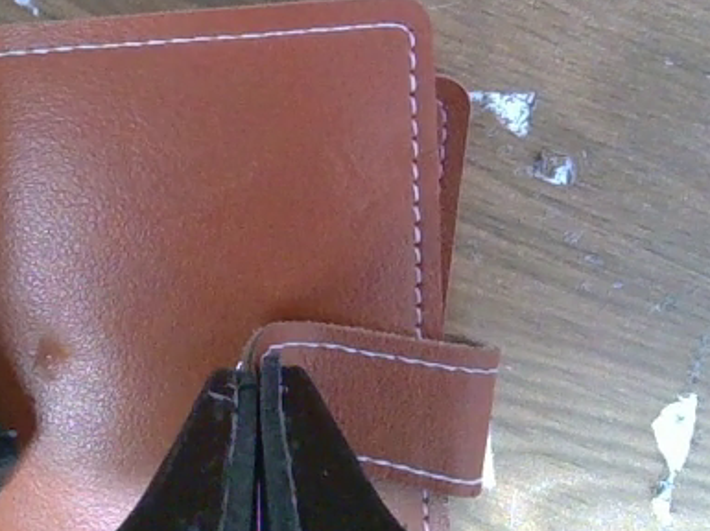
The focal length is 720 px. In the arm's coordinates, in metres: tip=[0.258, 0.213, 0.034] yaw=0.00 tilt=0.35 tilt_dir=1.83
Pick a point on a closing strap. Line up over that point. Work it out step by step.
Closing strap: at (410, 401)
Going straight down, the gripper lands at: (272, 342)
Gap right in the image ≈ 0.021 m
Gap up in the image ≈ -0.001 m
Image right, in the arm's axes = (cos(yaw), sin(yaw)) = (cos(0.00), sin(0.00)) = (1.000, 0.000)
Image up, in the arm's axes = (-sin(yaw), cos(yaw)) = (0.000, 1.000)
Move = gap right × image right + gap up × image up = 0.021 × (1.000, 0.000) + (-0.001) × (0.000, 1.000) = (0.021, -0.001) m
Goal = tip + move = (0.258, 0.213) + (0.021, -0.001) = (0.279, 0.212) m
Distance to move = √(0.021² + (-0.001)²) = 0.021 m
Lined up to begin with (within 0.02 m)? 0.021 ≥ 0.02, so no
